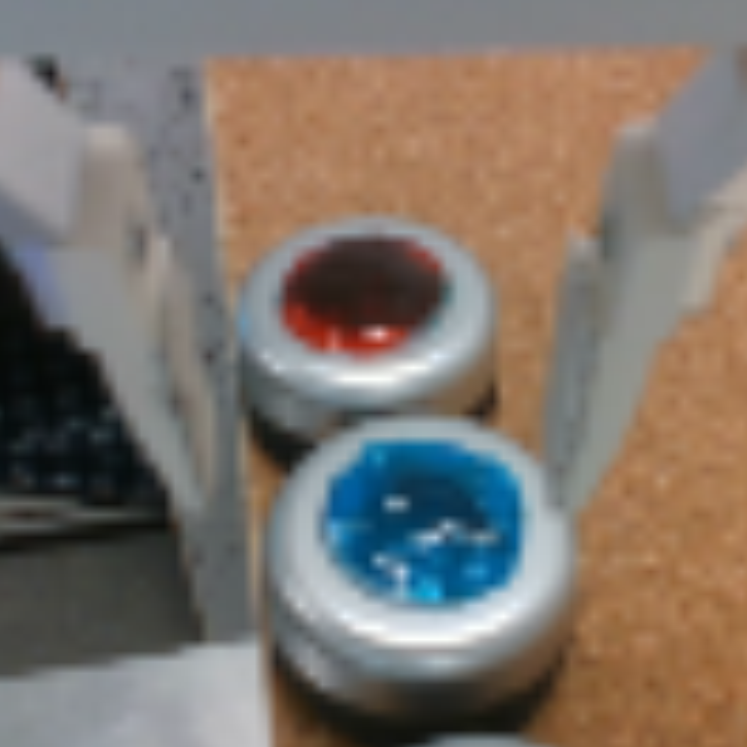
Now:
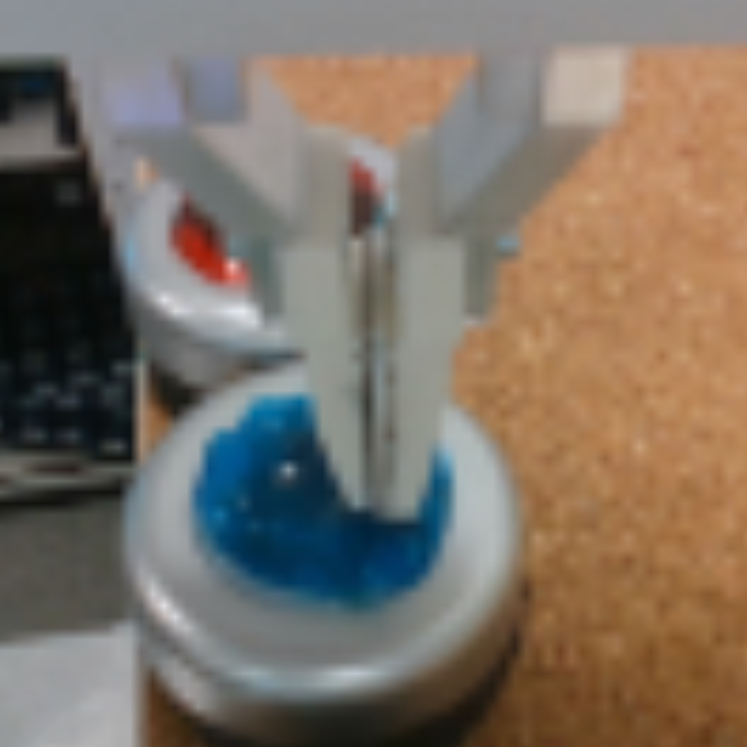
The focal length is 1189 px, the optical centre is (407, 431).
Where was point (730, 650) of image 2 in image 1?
[739, 642]
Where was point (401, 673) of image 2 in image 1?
[491, 657]
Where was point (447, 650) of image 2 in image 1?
[525, 639]
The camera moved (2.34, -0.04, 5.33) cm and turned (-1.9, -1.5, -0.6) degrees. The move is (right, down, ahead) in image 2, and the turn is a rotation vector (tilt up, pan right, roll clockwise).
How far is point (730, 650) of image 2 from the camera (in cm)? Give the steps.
Same point in image 1: (739, 642)
Lens distortion: small
Corrected for the turn = (739, 642) rotated by (1.9, 1.5, 0.6) degrees = (769, 607)
Disparity in y = 607 - 650 = -43 px
Pixels from centre = 607 - 431 = 176 px
Depth = (focal length * move down - pixels from centre * move ahead) / disparity = (1189 * (-0.04) - 176 * 5.33) / (-43) = (-47.56 - 938.08) / (-43) = -985.64 / (-43) = 22.9 cm
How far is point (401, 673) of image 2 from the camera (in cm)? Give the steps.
Same point in image 1: (491, 657)
Lens distortion: small
Corrected for the turn = (491, 657) rotated by (1.9, 1.5, 0.6) degrees = (520, 618)
Disparity in x = 520 - 401 = 119 px
Pixels from centre = 520 - 407 = 113 px
Depth = (focal length * move right - pixels from centre * move ahead) / disparity = (1189 * 2.34 - 113 * 5.33) / 119 = (2782.26 - 602.29) / 119 = 2179.97 / 119 = 18.3 cm
